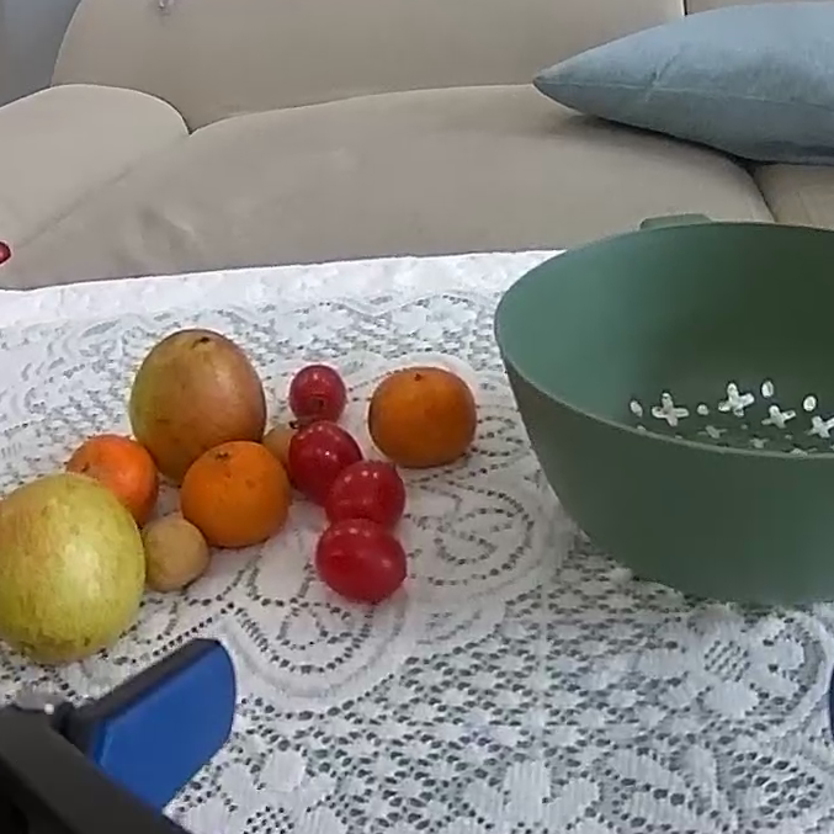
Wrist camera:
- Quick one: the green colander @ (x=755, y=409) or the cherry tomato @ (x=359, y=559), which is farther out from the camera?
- the green colander
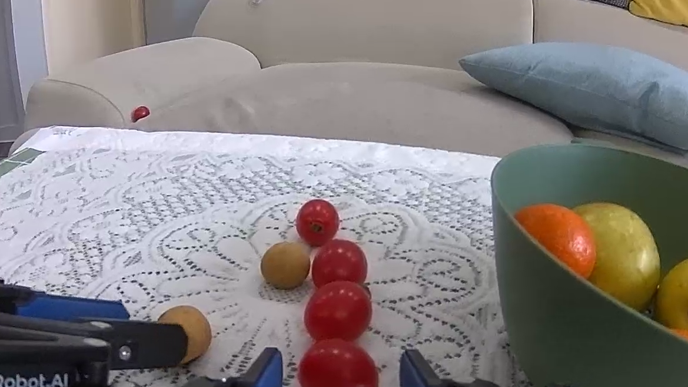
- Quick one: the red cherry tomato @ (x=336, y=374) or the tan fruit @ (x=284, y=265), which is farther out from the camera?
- the tan fruit
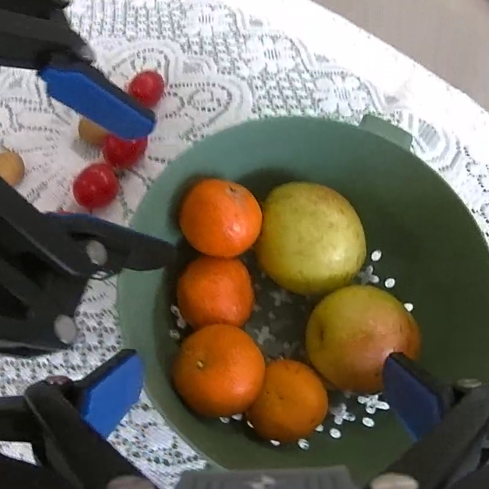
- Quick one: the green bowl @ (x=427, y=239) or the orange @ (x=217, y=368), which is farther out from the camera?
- the green bowl
